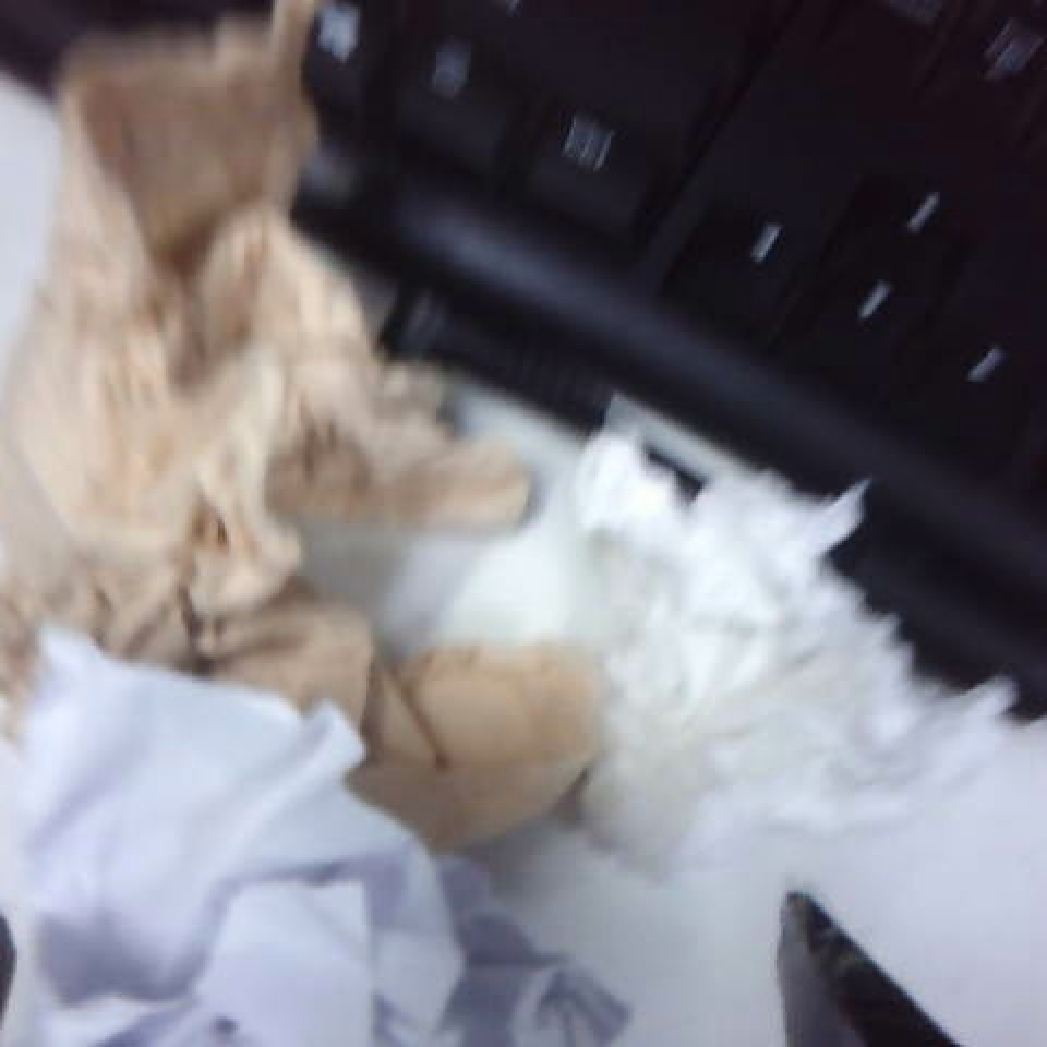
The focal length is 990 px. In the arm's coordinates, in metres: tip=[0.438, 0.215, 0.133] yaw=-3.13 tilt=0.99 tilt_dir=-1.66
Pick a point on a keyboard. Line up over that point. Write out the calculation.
Keyboard: pixel (821, 243)
Spot straight below the gripper: (391, 906)
Offset right in the picture ≈ 0.063 m
Offset up in the picture ≈ 0.100 m
Picture right, in the arm's axes = (cos(yaw), sin(yaw)) = (cos(-3.13), sin(-3.13)) = (-1.000, -0.012)
Picture up, in the arm's axes = (-sin(yaw), cos(yaw)) = (0.012, -1.000)
Move = offset right × picture right + offset up × picture up = 0.063 × (-1.000, -0.012) + 0.100 × (0.012, -1.000) = (-0.062, -0.101) m
Target = tip + move = (0.438, 0.215) + (-0.062, -0.101) = (0.376, 0.114) m
Length of the move = √((-0.062)² + (-0.101)²) = 0.119 m
Lined up already (within 0.02 m)? 0.119 ≥ 0.02, so no
